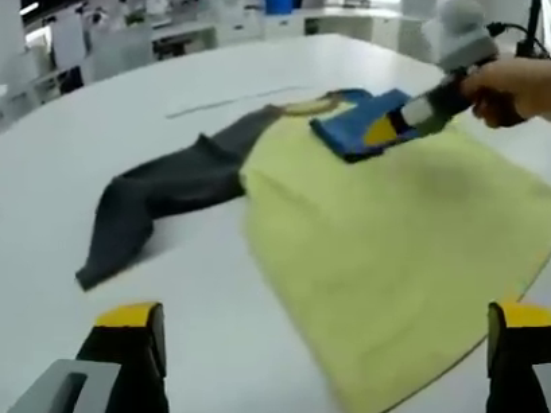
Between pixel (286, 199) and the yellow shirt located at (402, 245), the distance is 119 millimetres.
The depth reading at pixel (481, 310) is 167 millimetres.
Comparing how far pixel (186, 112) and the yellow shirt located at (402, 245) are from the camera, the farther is pixel (186, 112).
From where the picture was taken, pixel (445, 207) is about 251 millimetres away.
